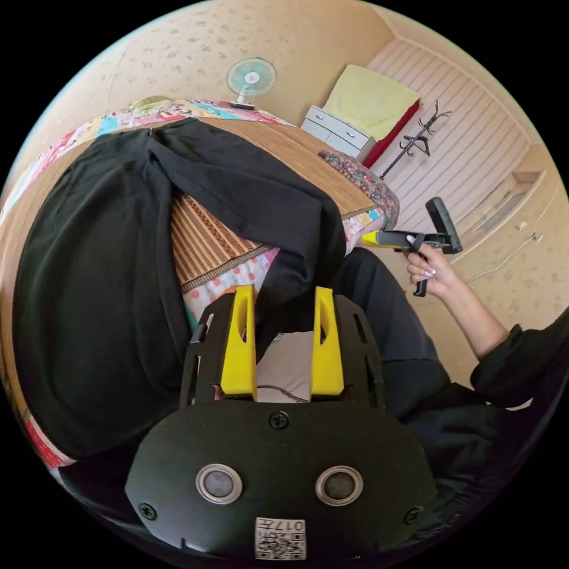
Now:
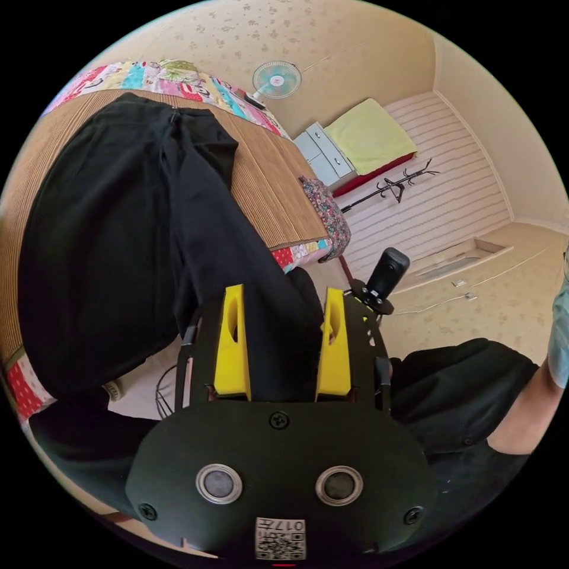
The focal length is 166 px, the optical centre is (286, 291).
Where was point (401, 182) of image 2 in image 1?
[422, 135]
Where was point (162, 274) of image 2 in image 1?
[148, 293]
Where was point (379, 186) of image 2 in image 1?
[402, 145]
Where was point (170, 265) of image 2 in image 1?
[159, 277]
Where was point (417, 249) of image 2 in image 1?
[466, 201]
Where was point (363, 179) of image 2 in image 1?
[384, 144]
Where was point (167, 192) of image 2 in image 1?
[154, 194]
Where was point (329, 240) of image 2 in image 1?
[380, 210]
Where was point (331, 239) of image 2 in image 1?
[380, 207]
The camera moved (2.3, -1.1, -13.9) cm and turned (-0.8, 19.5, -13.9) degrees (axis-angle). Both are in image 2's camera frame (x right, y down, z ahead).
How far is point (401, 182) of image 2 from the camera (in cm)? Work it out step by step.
Match in image 1: (422, 135)
Lens distortion: too large to triangulate
Depth by eye ~ 169.5 cm
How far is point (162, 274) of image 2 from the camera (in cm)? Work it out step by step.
Match in image 1: (148, 293)
Lens distortion: too large to triangulate
Depth by eye ~ 21.9 cm
